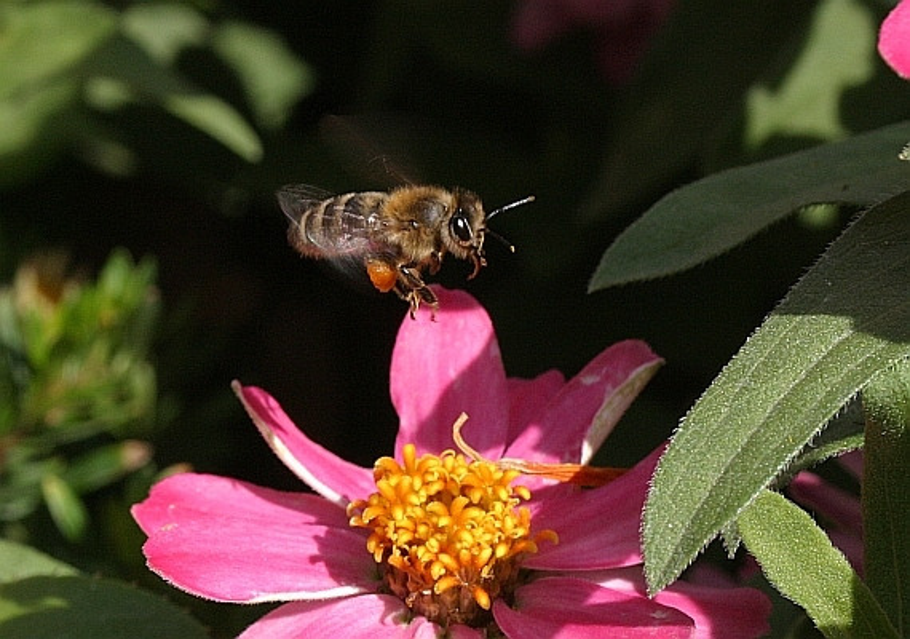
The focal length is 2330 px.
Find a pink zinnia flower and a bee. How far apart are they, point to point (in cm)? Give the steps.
Pink zinnia flower: at (444, 510), depth ≈ 14.0 cm
Bee: at (393, 234), depth ≈ 15.8 cm
Offset in the image plane ≈ 1.8 cm
Depth offset = 15.8 - 14.0 = 1.8 cm
Total distance = sqrt(offset in the image plane^2 + depth offset^2) = sqrt(1.8^2 + 1.8^2) = 2.5 cm
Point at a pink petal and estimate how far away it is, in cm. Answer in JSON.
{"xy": [251, 540], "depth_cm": 13.6}
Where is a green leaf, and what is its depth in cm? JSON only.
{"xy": [784, 387], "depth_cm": 12.2}
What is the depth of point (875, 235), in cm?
12.7
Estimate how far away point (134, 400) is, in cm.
18.1
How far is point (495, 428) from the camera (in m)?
0.14
